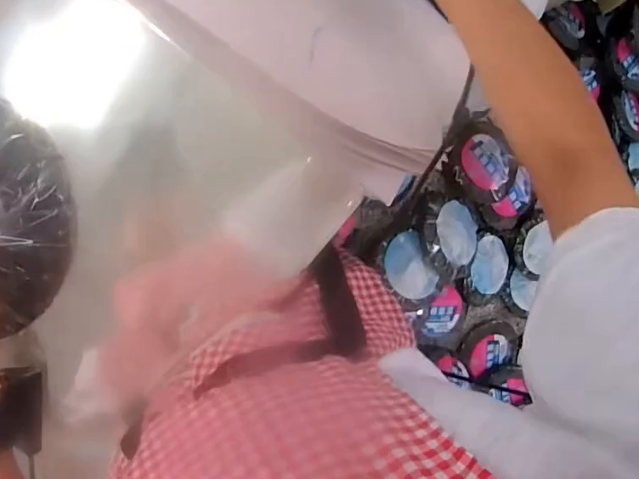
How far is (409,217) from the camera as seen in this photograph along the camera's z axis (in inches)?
47.94

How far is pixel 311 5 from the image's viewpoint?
0.383m

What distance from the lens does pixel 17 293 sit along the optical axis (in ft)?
1.102

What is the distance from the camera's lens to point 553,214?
0.966 feet

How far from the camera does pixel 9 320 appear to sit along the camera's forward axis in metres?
0.338

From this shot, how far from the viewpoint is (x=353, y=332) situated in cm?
41.9

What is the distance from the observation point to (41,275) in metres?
0.345

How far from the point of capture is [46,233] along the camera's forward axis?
340 mm

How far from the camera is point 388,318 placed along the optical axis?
0.468 m
